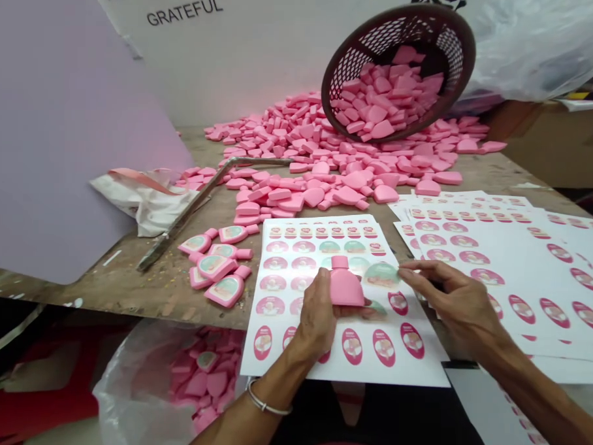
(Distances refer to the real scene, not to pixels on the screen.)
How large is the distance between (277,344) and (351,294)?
0.137m

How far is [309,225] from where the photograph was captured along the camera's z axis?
459 millimetres

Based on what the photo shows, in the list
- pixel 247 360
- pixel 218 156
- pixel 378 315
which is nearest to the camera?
pixel 247 360

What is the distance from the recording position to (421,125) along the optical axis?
59.7 cm

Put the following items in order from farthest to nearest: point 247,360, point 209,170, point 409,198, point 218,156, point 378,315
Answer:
1. point 218,156
2. point 209,170
3. point 409,198
4. point 378,315
5. point 247,360

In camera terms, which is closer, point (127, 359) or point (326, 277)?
point (326, 277)

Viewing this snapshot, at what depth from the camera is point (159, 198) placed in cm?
52.9

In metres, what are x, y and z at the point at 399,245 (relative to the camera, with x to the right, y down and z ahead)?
(0.208, 0.063, 0.429)

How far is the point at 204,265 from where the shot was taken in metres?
0.358

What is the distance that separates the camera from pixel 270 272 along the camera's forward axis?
0.369 metres

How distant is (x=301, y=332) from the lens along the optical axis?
0.244 metres

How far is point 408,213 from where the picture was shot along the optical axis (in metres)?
0.491

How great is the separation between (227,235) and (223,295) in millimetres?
166

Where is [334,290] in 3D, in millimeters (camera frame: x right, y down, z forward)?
(51, 124, 288)

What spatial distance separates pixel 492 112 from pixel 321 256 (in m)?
0.906

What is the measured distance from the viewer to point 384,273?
26.6 cm

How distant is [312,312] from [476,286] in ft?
0.608

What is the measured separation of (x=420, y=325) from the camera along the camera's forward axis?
0.296 m

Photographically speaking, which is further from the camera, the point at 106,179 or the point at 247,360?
the point at 106,179

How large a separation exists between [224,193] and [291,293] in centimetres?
44.0

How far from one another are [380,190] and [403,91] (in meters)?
0.432

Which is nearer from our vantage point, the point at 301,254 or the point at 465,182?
the point at 301,254

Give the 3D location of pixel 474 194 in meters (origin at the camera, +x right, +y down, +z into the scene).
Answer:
(0.456, -0.095, 0.543)
